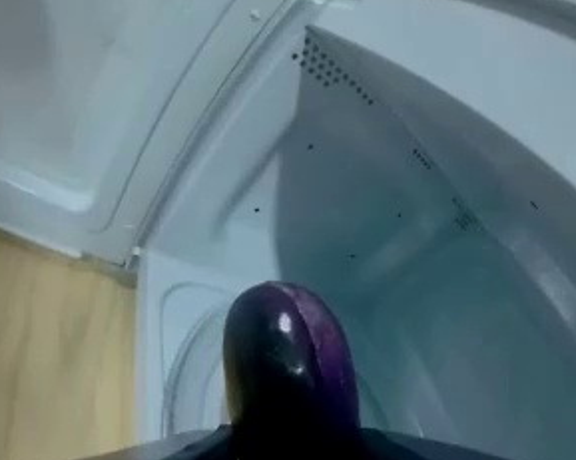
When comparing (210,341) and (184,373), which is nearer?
(184,373)

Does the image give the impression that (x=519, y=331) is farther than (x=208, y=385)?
Yes

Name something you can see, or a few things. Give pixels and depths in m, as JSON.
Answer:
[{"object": "turntable", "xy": [168, 369], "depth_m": 0.156}]

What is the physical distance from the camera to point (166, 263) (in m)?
0.221

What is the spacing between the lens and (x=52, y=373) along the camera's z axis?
0.151 m

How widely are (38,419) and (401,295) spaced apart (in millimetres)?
363

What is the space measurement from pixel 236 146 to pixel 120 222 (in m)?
0.100

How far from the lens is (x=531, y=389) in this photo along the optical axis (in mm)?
213

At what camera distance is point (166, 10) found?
0.436ft

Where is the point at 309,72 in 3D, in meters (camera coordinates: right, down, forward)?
(0.012, -0.087, 0.160)

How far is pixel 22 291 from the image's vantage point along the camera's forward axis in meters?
0.168

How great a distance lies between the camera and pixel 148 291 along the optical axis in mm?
191

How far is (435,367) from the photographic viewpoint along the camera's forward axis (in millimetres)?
285

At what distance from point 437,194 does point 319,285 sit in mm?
151

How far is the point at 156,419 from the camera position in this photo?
128 millimetres

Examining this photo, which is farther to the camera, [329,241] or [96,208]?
[329,241]

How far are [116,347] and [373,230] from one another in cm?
24.9

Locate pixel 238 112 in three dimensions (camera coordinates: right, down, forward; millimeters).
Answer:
(-28, -67, 169)
